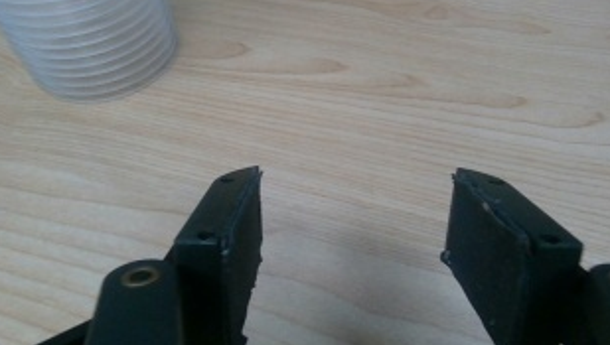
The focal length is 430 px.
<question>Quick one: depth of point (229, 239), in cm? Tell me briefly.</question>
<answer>The distance from the camera to point (229, 239) is 7.2 centimeters.</answer>
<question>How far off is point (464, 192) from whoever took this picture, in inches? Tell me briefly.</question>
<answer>The depth of point (464, 192) is 3.6 inches.</answer>
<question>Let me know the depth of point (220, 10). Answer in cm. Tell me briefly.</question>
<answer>The distance from the camera to point (220, 10) is 24.0 centimeters.</answer>
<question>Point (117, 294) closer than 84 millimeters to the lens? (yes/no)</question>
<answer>yes</answer>
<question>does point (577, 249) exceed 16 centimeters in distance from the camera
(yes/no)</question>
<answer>no</answer>
